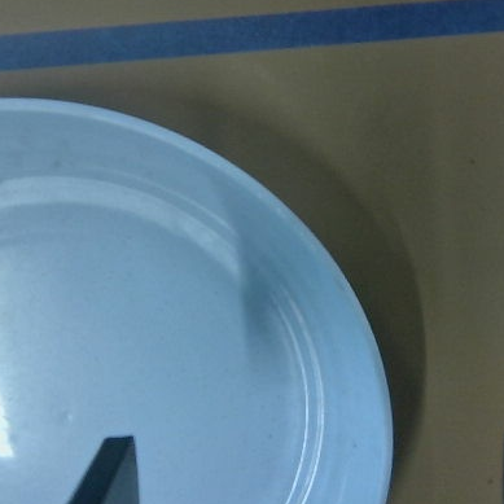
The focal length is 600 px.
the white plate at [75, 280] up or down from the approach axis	up
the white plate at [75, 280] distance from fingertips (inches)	3.4
